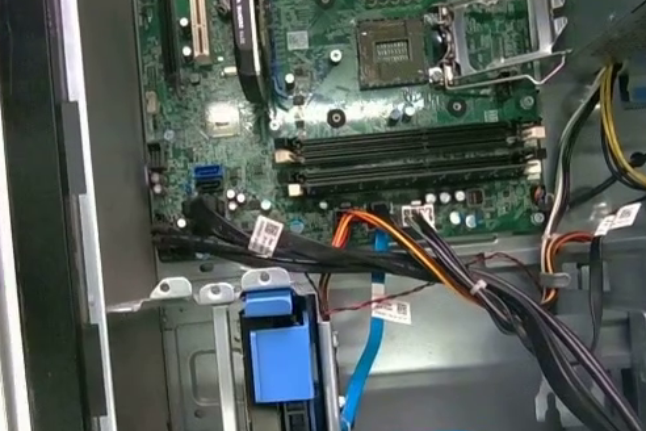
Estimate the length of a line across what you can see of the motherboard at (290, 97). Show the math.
True size ≈ 24.5 cm
Endpoints: (143, 97), (536, 97)
Apparent size = 536 − 143 = 393 px
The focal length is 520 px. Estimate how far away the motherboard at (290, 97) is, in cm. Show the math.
Distance = focal length × true size / apparent size = 520 × 24.5 / 393 = 32.4 cm
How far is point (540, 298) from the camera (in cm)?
33.0
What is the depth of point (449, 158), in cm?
31.9
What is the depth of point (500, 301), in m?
0.267
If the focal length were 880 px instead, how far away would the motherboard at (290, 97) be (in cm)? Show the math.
Distance = focal length × true size / apparent size = 880 × 24.5 / 393 = 54.9 cm
